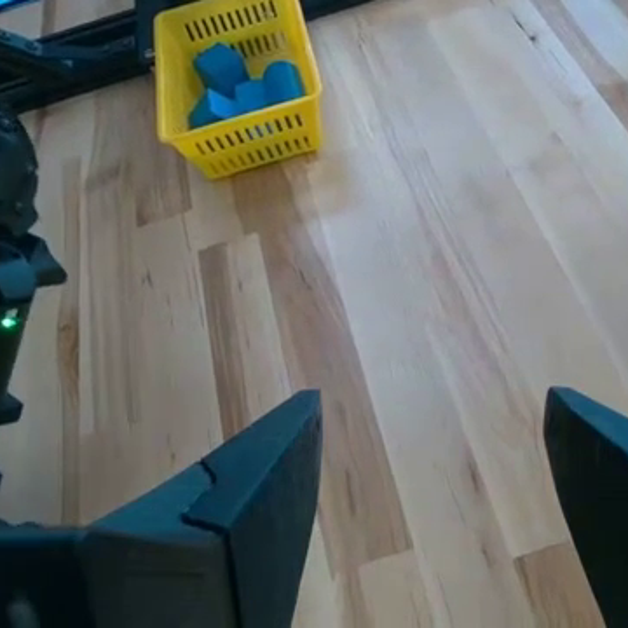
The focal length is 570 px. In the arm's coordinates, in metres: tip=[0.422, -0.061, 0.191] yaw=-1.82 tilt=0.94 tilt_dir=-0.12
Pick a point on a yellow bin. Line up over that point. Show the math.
Yellow bin: at (273, 133)
Going straight down, the gripper lands at: (477, 570)
Offset right in the picture ~ -0.120 m
Offset up in the picture ~ 0.276 m
Picture right, in the arm's axes = (cos(yaw), sin(yaw)) = (cos(-1.82), sin(-1.82)) = (-0.247, -0.969)
Picture up, in the arm's axes = (-sin(yaw), cos(yaw)) = (0.969, -0.247)
Move = offset right * picture right + offset up * picture up = -0.120 * (-0.247, -0.969) + 0.276 * (0.969, -0.247) = (0.297, 0.048) m
Goal = tip + move = (0.422, -0.061) + (0.297, 0.048) = (0.719, -0.013) m
Distance to move = sqrt(0.297**2 + 0.048**2) = 0.301 m
Lined up to begin with (within 0.02 m)? 0.301 >= 0.02, so no
